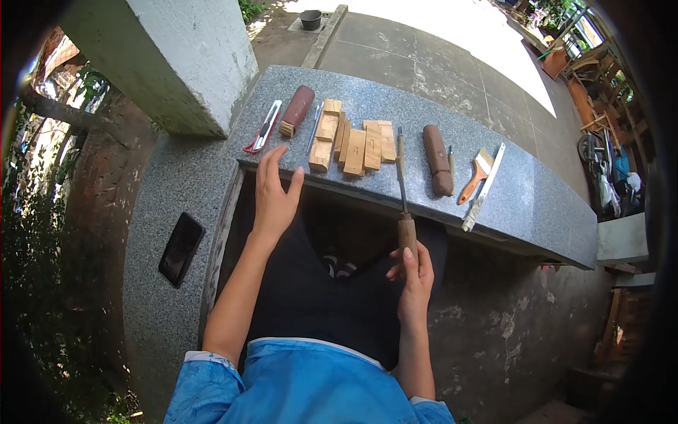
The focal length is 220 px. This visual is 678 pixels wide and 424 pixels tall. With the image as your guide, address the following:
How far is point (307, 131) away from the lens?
0.44m

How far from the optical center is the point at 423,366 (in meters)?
0.31

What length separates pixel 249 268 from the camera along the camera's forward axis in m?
0.33

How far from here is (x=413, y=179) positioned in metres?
0.44

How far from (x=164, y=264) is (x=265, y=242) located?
0.28 metres

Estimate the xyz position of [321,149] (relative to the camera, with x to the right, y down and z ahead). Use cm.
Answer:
(-2.5, -12.3, 41.1)

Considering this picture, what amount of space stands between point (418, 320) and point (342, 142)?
1.172 feet

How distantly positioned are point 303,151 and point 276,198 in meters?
0.14

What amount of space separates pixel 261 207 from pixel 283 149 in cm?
11.3

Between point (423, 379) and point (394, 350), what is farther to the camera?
point (394, 350)

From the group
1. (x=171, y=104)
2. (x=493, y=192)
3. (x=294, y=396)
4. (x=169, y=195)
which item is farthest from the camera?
(x=493, y=192)

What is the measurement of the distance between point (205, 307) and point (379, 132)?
0.54m

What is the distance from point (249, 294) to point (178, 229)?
0.738 feet

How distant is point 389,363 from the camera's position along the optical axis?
0.38 m

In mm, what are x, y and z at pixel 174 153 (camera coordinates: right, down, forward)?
(-400, -149, 422)

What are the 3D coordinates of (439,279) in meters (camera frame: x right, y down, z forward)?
(0.560, 0.355, 1.022)

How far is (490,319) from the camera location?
1.00m

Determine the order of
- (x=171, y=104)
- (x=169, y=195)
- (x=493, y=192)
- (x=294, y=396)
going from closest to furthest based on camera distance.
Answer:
(x=294, y=396) → (x=171, y=104) → (x=169, y=195) → (x=493, y=192)

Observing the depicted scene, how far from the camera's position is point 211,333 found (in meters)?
0.27

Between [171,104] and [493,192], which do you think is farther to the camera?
[493,192]

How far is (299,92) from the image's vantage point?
0.41m

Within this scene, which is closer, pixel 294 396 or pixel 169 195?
pixel 294 396

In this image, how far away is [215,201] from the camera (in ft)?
1.33
